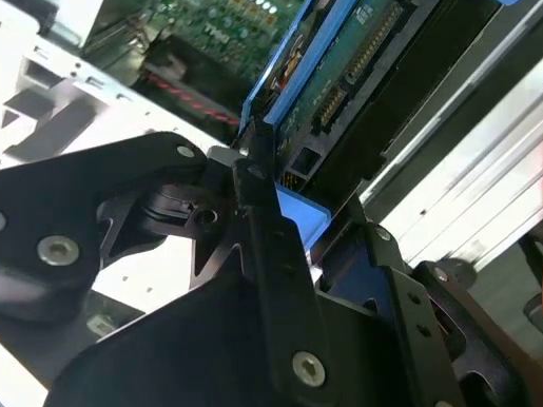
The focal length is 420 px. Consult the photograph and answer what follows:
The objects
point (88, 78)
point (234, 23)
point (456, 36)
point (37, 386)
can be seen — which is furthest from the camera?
point (234, 23)

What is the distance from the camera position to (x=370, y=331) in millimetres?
90

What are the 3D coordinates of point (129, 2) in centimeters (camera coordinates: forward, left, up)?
(33.5, 11.7, 16.5)

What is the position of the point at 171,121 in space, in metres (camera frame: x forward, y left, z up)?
(0.296, 0.071, 0.058)

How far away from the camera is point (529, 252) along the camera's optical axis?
975 millimetres

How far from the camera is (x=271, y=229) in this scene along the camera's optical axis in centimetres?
9.4

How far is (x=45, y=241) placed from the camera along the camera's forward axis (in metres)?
0.070

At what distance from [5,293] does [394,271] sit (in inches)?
3.31

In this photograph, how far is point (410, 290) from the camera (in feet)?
0.332

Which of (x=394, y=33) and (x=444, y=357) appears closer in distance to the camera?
(x=444, y=357)

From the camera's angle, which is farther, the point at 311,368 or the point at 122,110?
the point at 122,110

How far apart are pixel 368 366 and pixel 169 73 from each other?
268 millimetres

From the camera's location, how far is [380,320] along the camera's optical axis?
95 millimetres

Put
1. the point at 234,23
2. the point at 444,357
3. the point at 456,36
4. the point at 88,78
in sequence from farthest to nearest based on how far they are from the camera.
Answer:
the point at 234,23 > the point at 88,78 > the point at 456,36 > the point at 444,357

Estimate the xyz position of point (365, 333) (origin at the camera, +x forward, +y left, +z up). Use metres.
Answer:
(0.089, -0.020, -0.027)

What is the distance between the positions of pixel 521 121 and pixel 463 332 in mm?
458

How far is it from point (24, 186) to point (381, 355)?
0.077 m

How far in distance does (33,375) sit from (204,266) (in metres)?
0.051

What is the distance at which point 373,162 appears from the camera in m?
0.129

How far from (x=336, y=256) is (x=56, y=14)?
25.8 centimetres

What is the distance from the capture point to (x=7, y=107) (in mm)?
426

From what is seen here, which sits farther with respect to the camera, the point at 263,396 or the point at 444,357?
the point at 444,357

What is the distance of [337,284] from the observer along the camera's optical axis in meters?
0.126
